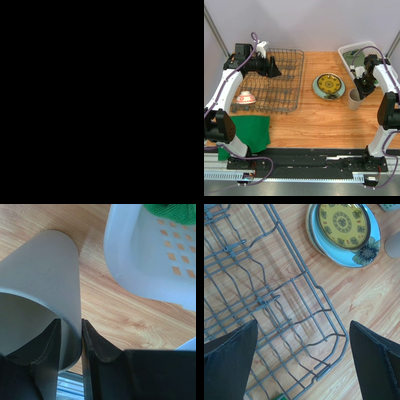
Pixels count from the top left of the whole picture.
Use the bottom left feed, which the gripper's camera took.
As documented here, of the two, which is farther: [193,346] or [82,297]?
[193,346]

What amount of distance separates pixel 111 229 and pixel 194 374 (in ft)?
0.24

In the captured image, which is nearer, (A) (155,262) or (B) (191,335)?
(A) (155,262)

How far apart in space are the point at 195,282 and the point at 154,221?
0.06 m

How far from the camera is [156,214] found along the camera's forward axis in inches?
6.06

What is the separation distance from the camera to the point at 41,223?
0.18 m

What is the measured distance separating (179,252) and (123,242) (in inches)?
2.44

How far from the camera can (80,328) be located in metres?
0.11

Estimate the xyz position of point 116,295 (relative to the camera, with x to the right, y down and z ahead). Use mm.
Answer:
(24, -9, 254)

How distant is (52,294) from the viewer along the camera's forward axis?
0.10m

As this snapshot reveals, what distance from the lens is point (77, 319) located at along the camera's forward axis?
0.11 m

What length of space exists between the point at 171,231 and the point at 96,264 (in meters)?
0.09

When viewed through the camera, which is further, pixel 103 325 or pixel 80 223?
pixel 103 325

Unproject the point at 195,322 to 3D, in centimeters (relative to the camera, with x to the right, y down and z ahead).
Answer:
(15.0, 3.2, 30.0)

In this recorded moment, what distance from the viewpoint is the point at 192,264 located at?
0.13 meters

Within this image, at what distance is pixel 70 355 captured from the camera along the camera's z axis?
4.94 inches

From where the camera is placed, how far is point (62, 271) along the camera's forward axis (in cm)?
12.4

